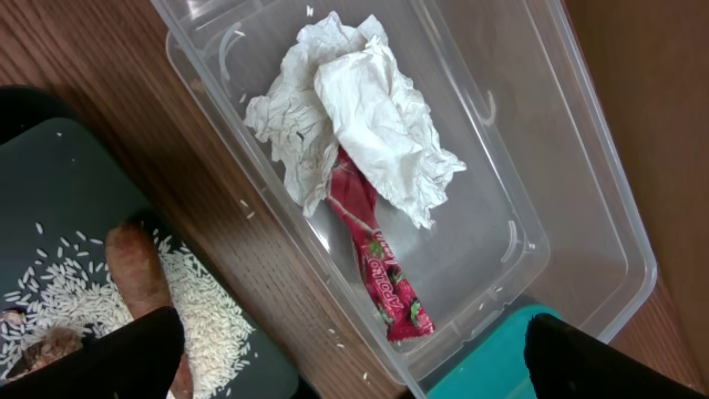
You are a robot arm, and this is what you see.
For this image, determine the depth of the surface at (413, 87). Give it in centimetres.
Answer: about 28.3 centimeters
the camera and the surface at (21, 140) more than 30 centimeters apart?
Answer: no
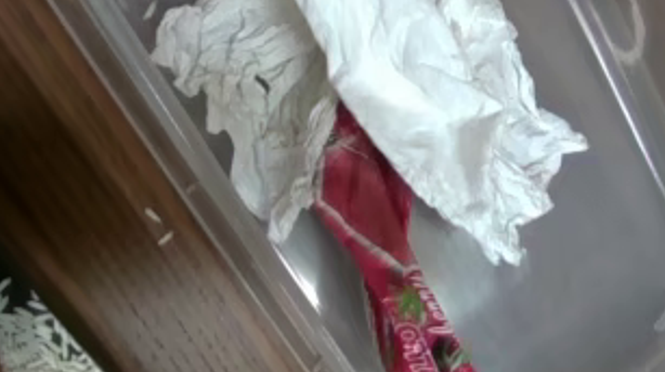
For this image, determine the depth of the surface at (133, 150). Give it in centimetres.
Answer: about 24.8 centimeters
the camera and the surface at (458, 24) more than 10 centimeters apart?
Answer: yes
